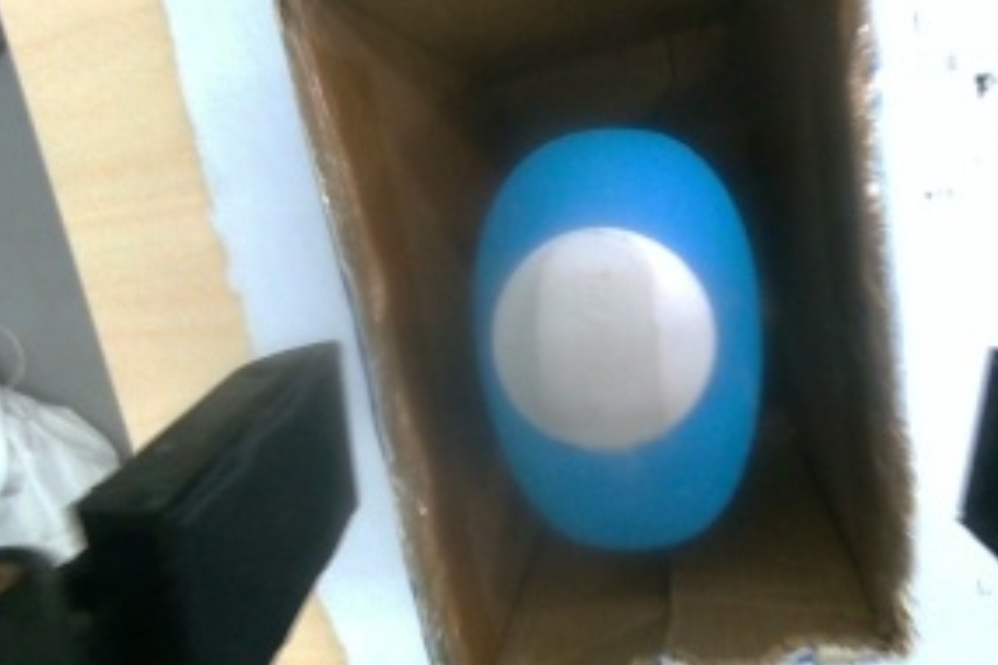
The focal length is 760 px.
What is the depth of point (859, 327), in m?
0.140
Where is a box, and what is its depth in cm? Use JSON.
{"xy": [442, 99], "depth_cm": 21.3}
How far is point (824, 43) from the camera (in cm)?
13.7
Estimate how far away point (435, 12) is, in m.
0.172
